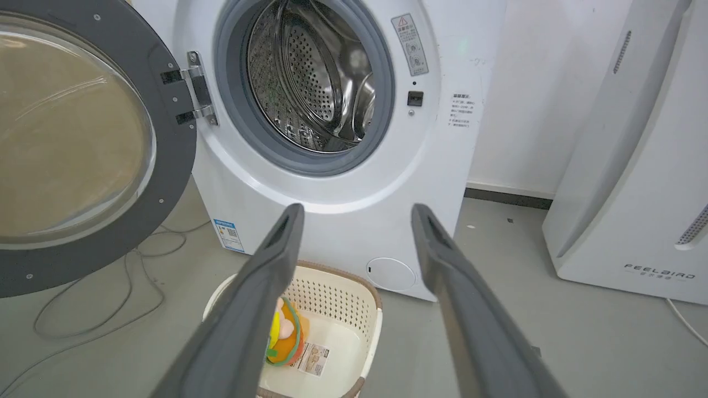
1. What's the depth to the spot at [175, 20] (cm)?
45.5
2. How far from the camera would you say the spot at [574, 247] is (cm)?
63.4
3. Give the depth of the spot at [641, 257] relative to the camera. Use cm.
57.4
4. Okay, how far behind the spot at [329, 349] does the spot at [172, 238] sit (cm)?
32.3
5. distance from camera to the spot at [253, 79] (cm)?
58.1
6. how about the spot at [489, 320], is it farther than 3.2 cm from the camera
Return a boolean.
true
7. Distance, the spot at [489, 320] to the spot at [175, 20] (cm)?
61.5
